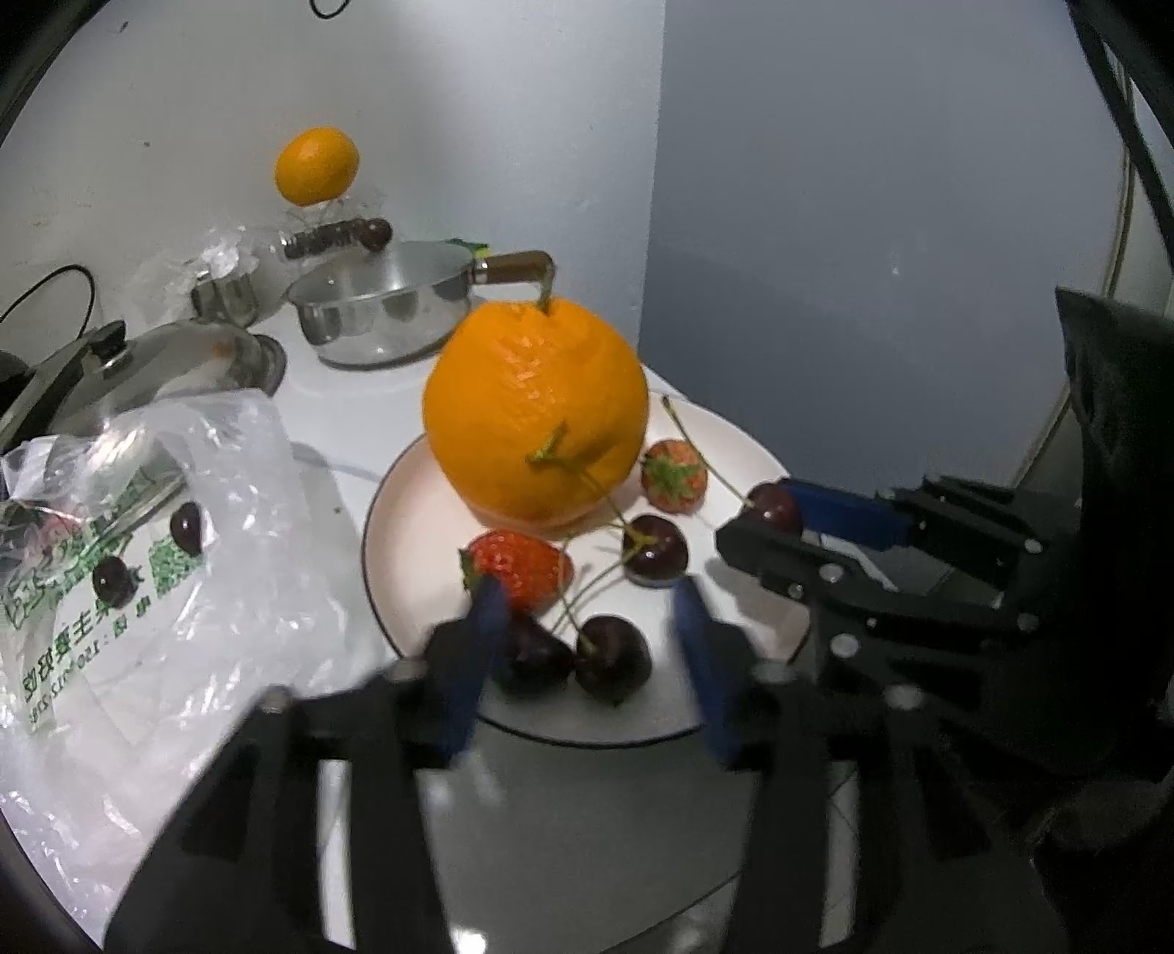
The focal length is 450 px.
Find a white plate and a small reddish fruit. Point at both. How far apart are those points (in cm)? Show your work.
White plate: pixel (417, 521), depth ≈ 18.6 cm
Small reddish fruit: pixel (532, 568), depth ≈ 15.1 cm
Gap across the image ≈ 5.6 cm
Depth gap = 18.6 − 15.1 = 3.5 cm
Straight-line distance = √(gap across the image² + depth gap²) = √(5.6² + 3.5²) = 6.6 cm
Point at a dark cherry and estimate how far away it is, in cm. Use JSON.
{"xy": [613, 660], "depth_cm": 12.9}
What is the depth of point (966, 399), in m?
0.244
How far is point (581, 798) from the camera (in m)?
0.120
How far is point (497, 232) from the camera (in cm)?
59.8
